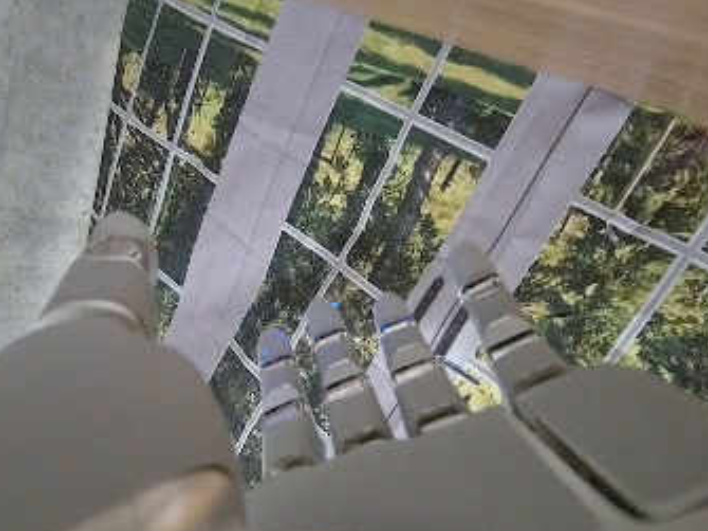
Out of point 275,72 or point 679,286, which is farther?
point 275,72

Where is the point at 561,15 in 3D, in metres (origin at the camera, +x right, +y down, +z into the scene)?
(0.165, -0.184, 0.430)

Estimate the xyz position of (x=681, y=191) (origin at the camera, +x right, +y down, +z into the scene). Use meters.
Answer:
(0.319, -0.063, 0.516)

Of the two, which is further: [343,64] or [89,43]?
[89,43]

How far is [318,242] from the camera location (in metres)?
0.694

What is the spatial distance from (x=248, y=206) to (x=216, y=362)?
244 mm

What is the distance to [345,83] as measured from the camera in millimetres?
686

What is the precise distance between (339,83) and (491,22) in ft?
0.793

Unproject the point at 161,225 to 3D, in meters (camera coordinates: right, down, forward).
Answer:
(-0.360, -0.067, 0.850)

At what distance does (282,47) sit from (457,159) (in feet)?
1.054

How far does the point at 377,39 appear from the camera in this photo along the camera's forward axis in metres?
0.669

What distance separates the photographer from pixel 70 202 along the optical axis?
959 millimetres

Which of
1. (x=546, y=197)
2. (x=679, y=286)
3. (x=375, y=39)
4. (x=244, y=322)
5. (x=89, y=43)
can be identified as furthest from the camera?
(x=89, y=43)

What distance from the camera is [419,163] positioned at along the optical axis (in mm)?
634

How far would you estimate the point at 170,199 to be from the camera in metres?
0.839

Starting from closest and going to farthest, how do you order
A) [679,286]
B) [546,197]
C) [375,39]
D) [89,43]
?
[679,286]
[546,197]
[375,39]
[89,43]

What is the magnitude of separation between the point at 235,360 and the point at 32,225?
0.544 meters

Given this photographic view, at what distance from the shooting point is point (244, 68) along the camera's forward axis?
0.767 meters

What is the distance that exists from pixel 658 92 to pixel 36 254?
3.476 feet

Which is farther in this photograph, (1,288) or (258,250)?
(1,288)

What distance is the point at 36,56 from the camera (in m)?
0.813

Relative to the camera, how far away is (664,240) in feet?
1.679

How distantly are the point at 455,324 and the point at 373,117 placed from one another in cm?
28.1
